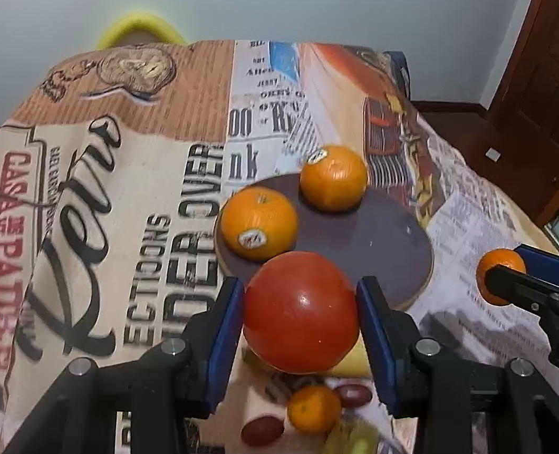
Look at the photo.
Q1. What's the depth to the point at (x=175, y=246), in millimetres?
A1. 277 millimetres

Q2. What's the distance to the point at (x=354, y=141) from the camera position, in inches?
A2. 15.9 inches

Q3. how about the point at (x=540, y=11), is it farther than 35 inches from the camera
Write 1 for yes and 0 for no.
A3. 1

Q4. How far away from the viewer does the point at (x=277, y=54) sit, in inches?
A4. 19.7 inches

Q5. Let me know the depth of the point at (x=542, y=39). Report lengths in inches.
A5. 47.4 inches

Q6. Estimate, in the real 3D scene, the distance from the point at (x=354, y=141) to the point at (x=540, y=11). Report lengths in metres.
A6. 1.995 metres

